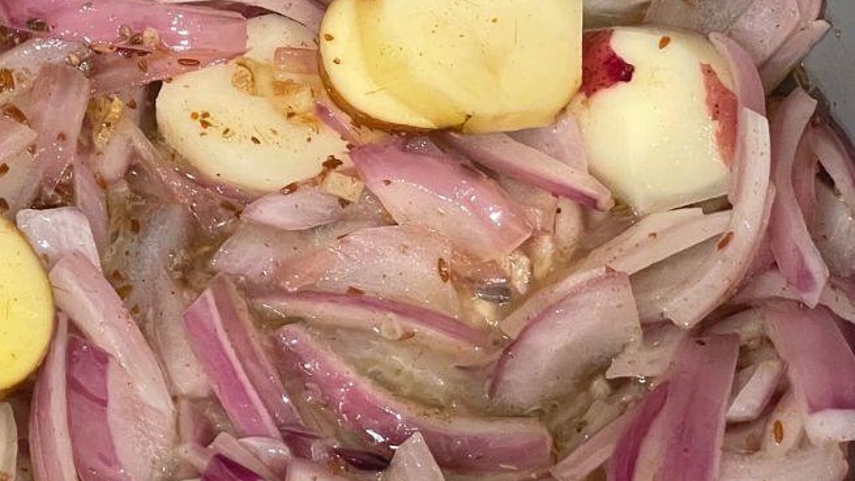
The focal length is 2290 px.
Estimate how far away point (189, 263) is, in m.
0.445
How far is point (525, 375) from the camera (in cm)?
42.9
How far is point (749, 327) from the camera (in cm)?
42.3
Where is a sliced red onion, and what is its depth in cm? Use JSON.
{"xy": [411, 417], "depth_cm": 42.3}
